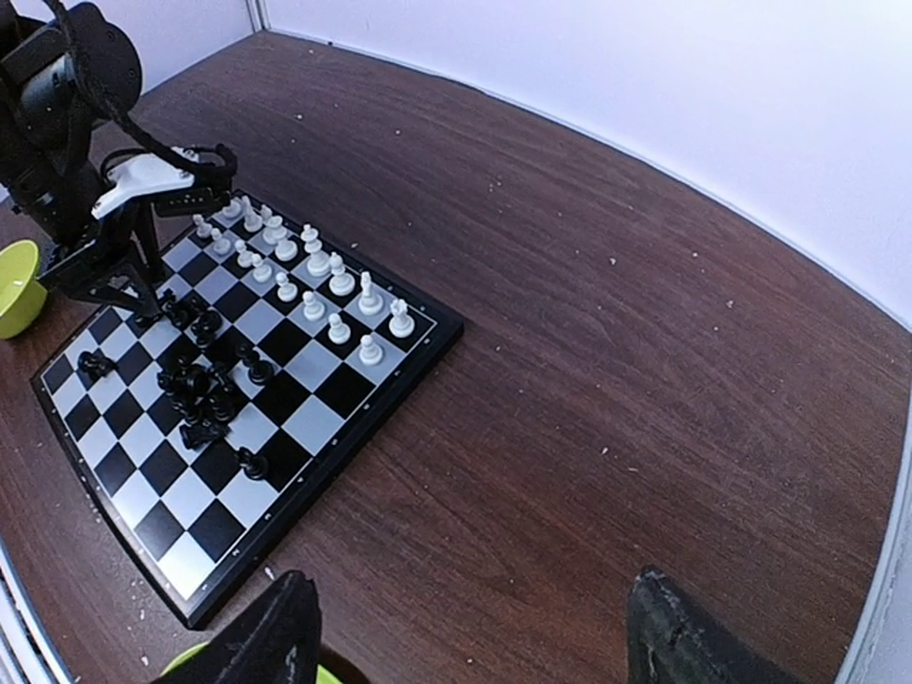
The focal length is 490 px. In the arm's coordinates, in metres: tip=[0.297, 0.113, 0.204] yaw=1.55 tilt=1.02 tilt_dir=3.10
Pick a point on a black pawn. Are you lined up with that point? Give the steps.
Black pawn: at (261, 371)
Where the gripper would land if it went straight down: (461, 619)
Gap right in the picture: about -0.138 m
Gap up in the picture: about 0.155 m
Picture right, in the arm's axes = (cos(yaw), sin(yaw)) = (cos(1.55), sin(1.55)) = (0.021, 1.000)
Picture up, in the arm's axes = (-sin(yaw), cos(yaw)) = (-1.000, 0.021)
Move = gap right * picture right + gap up * picture up = -0.138 * (0.021, 1.000) + 0.155 * (-1.000, 0.021) = (-0.158, -0.135) m
Target = tip + move = (0.297, 0.113) + (-0.158, -0.135) = (0.139, -0.022) m
Length of the move = sqrt((-0.158)^2 + (-0.135)^2) = 0.208 m
Lined up (within 0.02 m)? 0.208 >= 0.02, so no
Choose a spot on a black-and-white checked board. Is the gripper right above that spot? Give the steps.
Black-and-white checked board: at (194, 520)
Where the gripper would land if it went straight down: (461, 619)
Gap right in the picture: about -0.171 m
Gap up in the picture: about 0.047 m
Picture right, in the arm's axes = (cos(yaw), sin(yaw)) = (cos(1.55), sin(1.55)) = (0.021, 1.000)
Picture up, in the arm's axes = (-sin(yaw), cos(yaw)) = (-1.000, 0.021)
Move = gap right * picture right + gap up * picture up = -0.171 * (0.021, 1.000) + 0.047 * (-1.000, 0.021) = (-0.051, -0.170) m
Target = tip + move = (0.297, 0.113) + (-0.051, -0.170) = (0.246, -0.057) m
Length of the move = sqrt((-0.051)^2 + (-0.170)^2) = 0.177 m
Lined up (within 0.02 m)? 0.177 >= 0.02, so no
